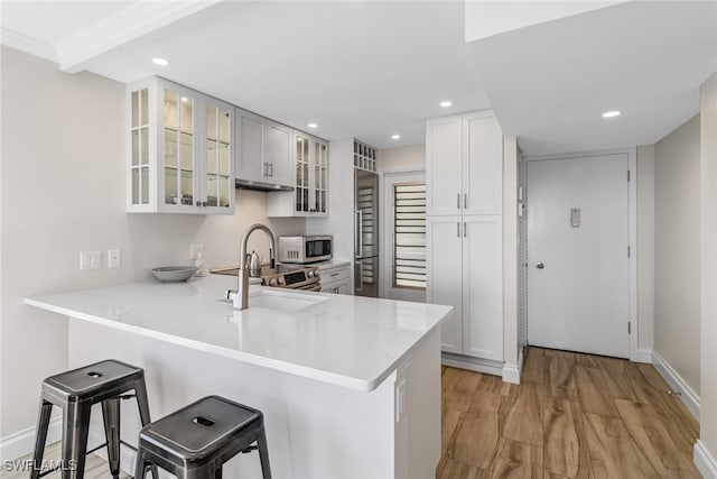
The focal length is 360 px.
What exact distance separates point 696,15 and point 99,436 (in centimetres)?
348

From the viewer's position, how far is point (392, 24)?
5.87 ft

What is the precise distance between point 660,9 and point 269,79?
2094 millimetres

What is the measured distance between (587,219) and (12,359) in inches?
188

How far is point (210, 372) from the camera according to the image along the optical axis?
1.63 meters

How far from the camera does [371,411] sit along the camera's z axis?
4.11ft

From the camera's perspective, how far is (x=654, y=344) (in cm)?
344

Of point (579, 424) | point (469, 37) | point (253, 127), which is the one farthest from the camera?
point (253, 127)

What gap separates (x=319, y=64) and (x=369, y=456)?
83.3 inches

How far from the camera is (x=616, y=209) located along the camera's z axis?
11.8ft

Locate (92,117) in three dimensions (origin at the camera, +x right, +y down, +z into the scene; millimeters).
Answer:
(-1781, -817, 2393)

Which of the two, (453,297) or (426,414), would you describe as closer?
(426,414)

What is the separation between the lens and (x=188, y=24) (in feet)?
5.67

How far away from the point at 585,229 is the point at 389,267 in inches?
85.4

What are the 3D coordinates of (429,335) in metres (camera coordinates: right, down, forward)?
(0.30, 0.40, 1.50)

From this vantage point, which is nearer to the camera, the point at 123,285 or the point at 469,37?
the point at 469,37

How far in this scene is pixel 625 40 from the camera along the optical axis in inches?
55.6

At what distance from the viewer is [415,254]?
4.38 metres

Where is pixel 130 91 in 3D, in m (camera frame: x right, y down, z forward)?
(-1.63, -1.06, 2.56)

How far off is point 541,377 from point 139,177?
3.65m

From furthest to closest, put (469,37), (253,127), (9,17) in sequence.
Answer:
(253,127) > (9,17) > (469,37)

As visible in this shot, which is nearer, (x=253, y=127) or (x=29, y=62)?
(x=29, y=62)

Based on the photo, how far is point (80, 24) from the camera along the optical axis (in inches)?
76.9
